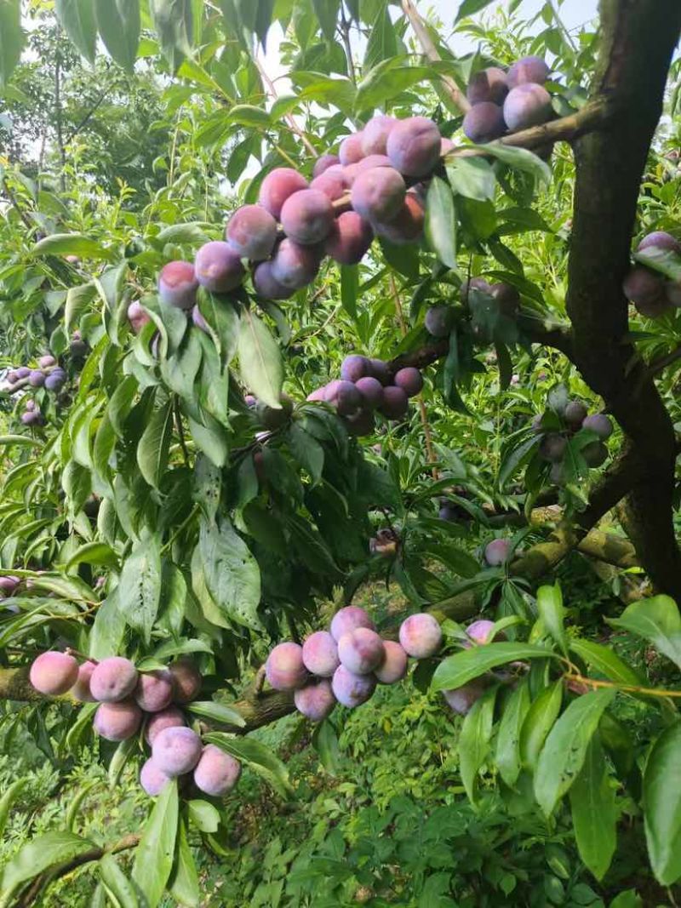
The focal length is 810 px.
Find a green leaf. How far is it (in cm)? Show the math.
Location: (594, 812)
Edge pixels: (594, 735), (598, 879)
Apparent size = √((598 - 594)² + (879 - 735)²) = 144 px
Real size ≈ 10.0 cm
Depth = focal length × real size / apparent size = 810 × 10.0 / 144 = 56.2 cm
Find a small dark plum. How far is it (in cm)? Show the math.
Location: (252, 232)
Edge pixels: (246, 205), (258, 260)
Apparent size = √((258 - 246)² + (260 - 205)²) = 56 px
Real size ≈ 4.4 cm
Depth = focal length × real size / apparent size = 810 × 4.4 / 56 = 63.6 cm
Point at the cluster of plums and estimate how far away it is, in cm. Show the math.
Location: (147, 708)
Edge pixels: (49, 650), (238, 779)
Apparent size = √((238 - 49)² + (779 - 650)²) = 229 px
Real size ≈ 21.7 cm
Depth = focal length × real size / apparent size = 810 × 21.7 / 229 = 76.8 cm
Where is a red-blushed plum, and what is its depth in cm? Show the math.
Location: (414, 146)
Edge pixels: (411, 175), (417, 117)
Apparent size = √((417 - 411)² + (175 - 117)²) = 58 px
Real size ≈ 4.4 cm
Depth = focal length × real size / apparent size = 810 × 4.4 / 58 = 61.4 cm
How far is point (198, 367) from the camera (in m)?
0.651
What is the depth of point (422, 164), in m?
0.599
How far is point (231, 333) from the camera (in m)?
0.644
